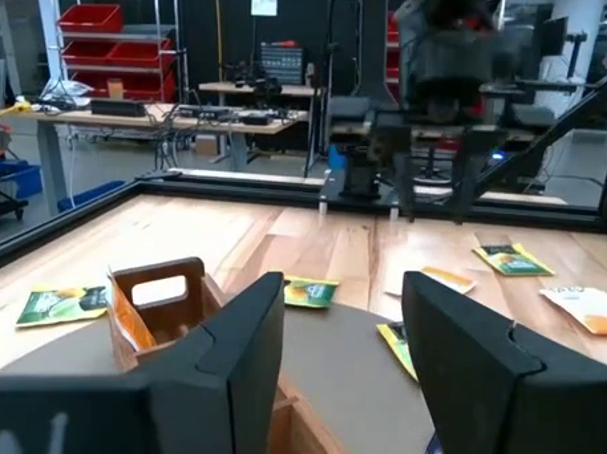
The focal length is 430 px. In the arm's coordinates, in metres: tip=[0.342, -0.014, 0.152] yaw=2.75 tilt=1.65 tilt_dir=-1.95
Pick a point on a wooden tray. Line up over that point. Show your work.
Wooden tray: at (186, 315)
Where the gripper would land: below the image
Offset right in the image ≈ -0.097 m
Offset up in the image ≈ 0.208 m
Image right, in the arm's axes = (cos(yaw), sin(yaw)) = (cos(2.75), sin(2.75)) = (-0.924, 0.382)
Image up, in the arm's axes = (-sin(yaw), cos(yaw)) = (-0.382, -0.924)
Move = offset right * image right + offset up * image up = -0.097 * (-0.924, 0.382) + 0.208 * (-0.382, -0.924) = (0.010, -0.229) m
New position = tip + move = (0.342, -0.014) + (0.010, -0.229) = (0.352, -0.243) m
Distance to move = sqrt(0.010^2 + (-0.229)^2) = 0.229 m
Already lined up (within 0.02 m)? 0.229 >= 0.02, so no
